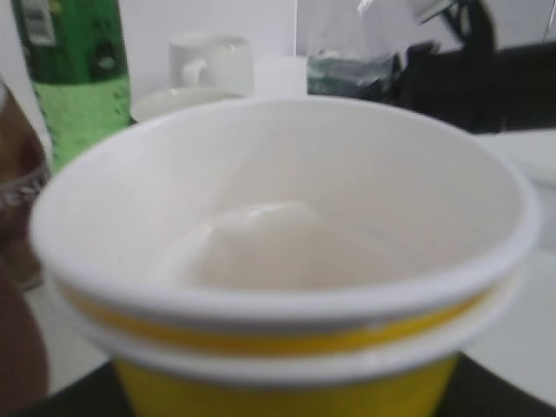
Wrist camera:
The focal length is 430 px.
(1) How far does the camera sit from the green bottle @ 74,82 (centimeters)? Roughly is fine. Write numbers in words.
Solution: twenty-six centimetres
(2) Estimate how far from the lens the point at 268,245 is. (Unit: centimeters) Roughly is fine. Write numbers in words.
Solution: eleven centimetres
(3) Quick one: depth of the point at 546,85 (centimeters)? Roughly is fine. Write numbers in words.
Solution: twenty-four centimetres
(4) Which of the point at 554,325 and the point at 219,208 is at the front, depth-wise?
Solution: the point at 219,208
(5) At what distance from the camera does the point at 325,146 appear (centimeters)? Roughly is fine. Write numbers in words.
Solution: ten centimetres
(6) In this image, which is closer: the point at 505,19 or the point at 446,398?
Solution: the point at 446,398
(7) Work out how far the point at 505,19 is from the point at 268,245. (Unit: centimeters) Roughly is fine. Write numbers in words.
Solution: sixty-three centimetres
